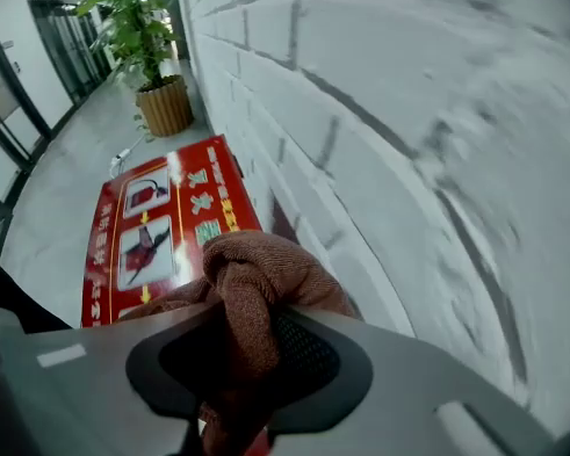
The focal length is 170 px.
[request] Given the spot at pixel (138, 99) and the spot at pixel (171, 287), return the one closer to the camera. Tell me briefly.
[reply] Looks like the spot at pixel (171, 287).
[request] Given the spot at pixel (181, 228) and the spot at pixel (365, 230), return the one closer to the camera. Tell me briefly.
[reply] Looks like the spot at pixel (365, 230).
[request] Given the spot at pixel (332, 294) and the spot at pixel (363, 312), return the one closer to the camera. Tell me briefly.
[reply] Looks like the spot at pixel (332, 294).
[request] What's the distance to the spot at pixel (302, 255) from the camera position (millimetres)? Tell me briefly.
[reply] The depth is 110 millimetres.
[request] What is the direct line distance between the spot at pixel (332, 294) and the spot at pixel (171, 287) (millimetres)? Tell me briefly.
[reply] My estimate is 114 millimetres.
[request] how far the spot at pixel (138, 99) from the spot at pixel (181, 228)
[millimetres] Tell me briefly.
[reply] The distance is about 1386 millimetres.
